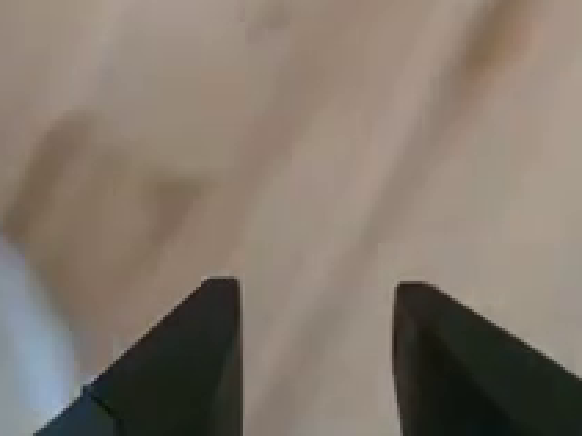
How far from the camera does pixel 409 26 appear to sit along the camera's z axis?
0.248m

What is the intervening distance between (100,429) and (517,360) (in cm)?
3.9

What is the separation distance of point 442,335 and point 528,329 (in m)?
0.198

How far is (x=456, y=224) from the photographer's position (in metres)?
0.264

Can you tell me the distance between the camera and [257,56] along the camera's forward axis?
23.9 centimetres

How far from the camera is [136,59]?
23.1cm

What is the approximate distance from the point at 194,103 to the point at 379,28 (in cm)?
5.5

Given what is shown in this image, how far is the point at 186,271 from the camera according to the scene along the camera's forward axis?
24.7cm

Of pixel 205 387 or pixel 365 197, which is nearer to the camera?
pixel 205 387

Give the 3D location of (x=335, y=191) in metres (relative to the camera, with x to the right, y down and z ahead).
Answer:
(0.012, -0.008, 0.253)

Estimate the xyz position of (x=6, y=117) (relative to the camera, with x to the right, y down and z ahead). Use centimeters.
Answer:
(-7.3, -2.6, 22.7)

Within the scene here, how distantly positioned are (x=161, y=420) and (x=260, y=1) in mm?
182

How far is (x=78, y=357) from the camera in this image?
0.245 meters

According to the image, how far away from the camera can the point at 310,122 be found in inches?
9.71

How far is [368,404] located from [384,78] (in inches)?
3.79

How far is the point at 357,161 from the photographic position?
0.828 ft

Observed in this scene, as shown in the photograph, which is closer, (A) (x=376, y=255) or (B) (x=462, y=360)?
(B) (x=462, y=360)

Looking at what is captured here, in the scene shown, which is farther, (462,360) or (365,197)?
(365,197)

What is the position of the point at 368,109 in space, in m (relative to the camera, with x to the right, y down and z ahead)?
(0.021, -0.031, 0.250)

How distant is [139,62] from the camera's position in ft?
0.760
